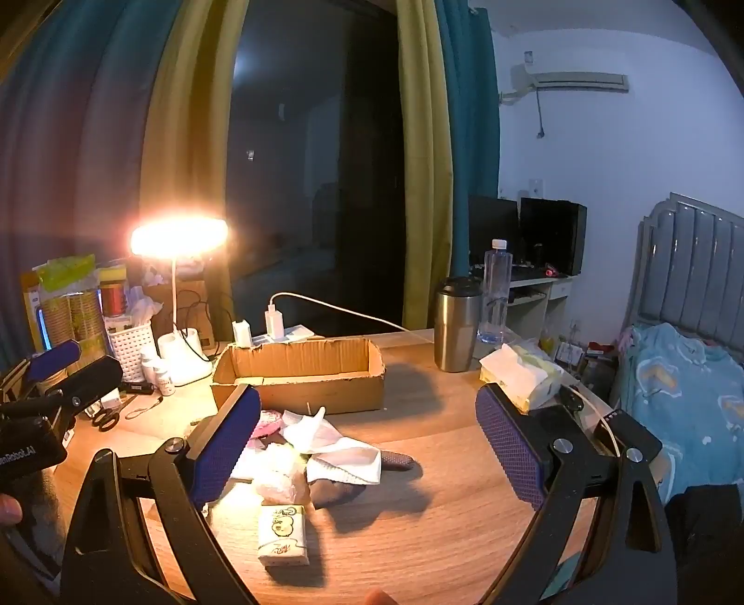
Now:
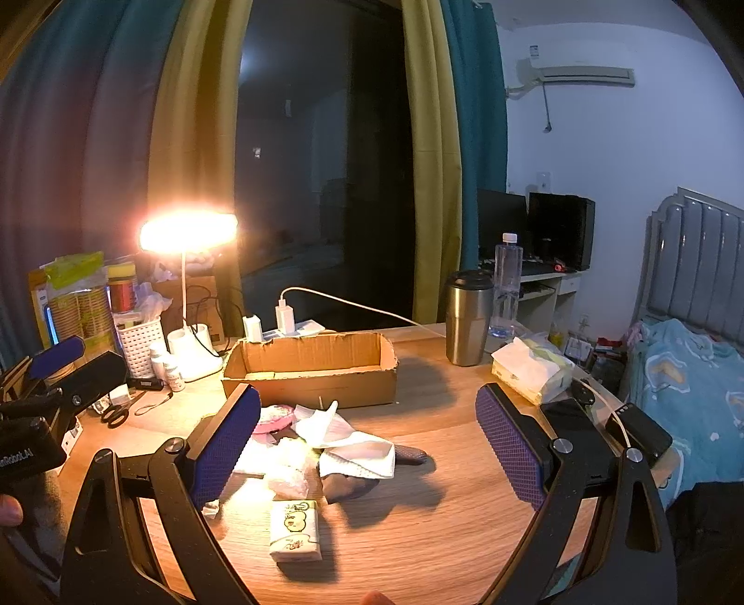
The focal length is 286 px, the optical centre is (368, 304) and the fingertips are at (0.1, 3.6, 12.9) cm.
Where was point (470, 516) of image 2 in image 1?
[457, 522]
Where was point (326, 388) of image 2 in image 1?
[314, 394]
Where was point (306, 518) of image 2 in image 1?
[293, 523]
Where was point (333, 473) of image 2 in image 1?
[320, 478]
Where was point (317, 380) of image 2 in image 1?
[305, 386]
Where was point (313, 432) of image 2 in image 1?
[300, 437]
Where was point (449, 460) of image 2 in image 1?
[437, 467]
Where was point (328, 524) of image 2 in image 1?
[316, 529]
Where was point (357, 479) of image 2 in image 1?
[344, 484]
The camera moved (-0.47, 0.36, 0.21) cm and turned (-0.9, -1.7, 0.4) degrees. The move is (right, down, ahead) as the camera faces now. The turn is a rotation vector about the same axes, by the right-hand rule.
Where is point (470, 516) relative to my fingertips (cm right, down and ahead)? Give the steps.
Match in image 1: (457, 522)
Lens distortion: too large to triangulate
Depth ≈ 22.4 cm
Right of the camera ≈ 10.7 cm
Down from the camera ≈ 22.2 cm
Offset = (right, down, depth) − fingertips = (10.7, 22.2, 22.4) − (0.1, 3.6, 12.9) = (10.6, 18.6, 9.5) cm
Between the fingers? no
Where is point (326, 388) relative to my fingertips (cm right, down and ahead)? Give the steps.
Match in image 1: (314, 394)
Lens distortion: small
Corrected for the turn = (314, 394) rotated by (0.9, 1.7, -0.4) degrees = (324, 389)
Disparity in x = 324 − 326 = -2 px, too small to triangulate
Depth ≈ 38.0 cm
Right of the camera ≈ -5.7 cm
Down from the camera ≈ 11.6 cm
Offset = (right, down, depth) − fingertips = (-5.7, 11.6, 38.0) − (0.1, 3.6, 12.9) = (-5.8, 8.0, 25.1) cm
Between the fingers? no
